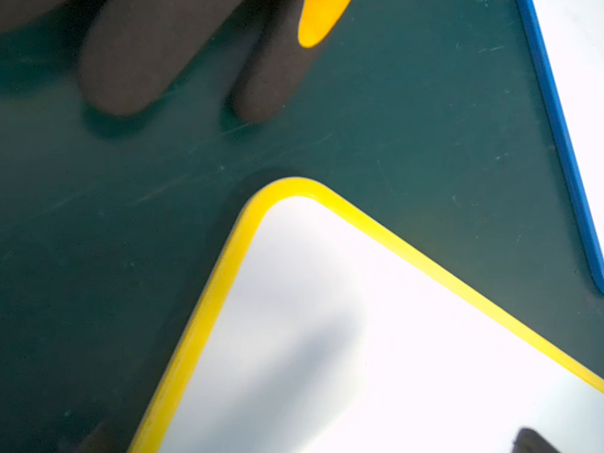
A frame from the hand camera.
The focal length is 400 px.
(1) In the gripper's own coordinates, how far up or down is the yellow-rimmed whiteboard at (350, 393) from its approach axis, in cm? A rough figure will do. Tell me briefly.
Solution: Shift 2 cm down.
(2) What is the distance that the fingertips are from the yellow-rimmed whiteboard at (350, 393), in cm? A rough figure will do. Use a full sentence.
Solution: The separation between the fingertips and the yellow-rimmed whiteboard measures 3 cm.
